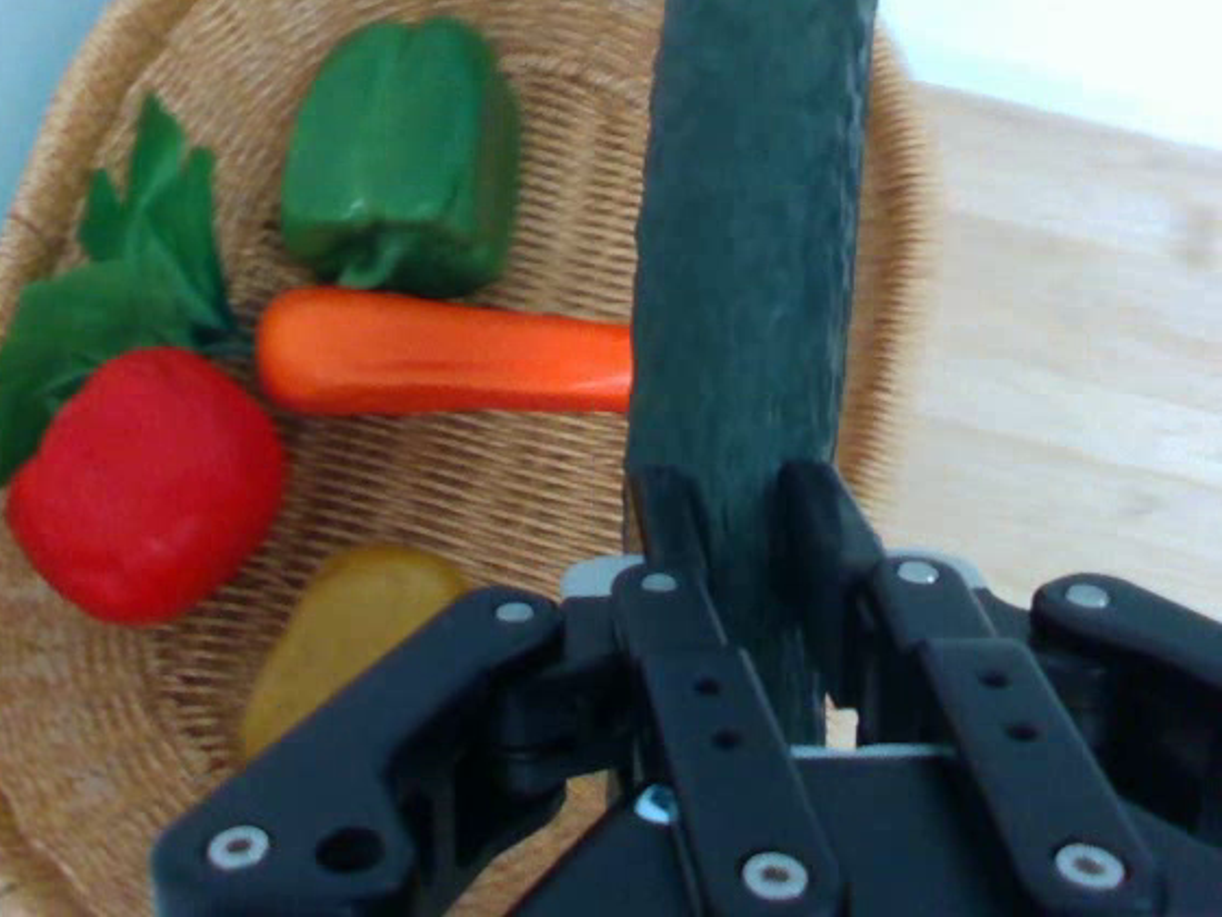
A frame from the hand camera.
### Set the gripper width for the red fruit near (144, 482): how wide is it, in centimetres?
I'd put it at 6.8 centimetres.

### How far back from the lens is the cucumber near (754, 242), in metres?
Approximately 0.189 metres.

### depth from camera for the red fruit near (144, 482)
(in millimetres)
Looks like 373 millimetres.

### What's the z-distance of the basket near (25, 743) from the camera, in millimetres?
About 391 millimetres from the camera.

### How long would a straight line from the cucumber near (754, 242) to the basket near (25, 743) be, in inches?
Roughly 11.7 inches in a straight line.

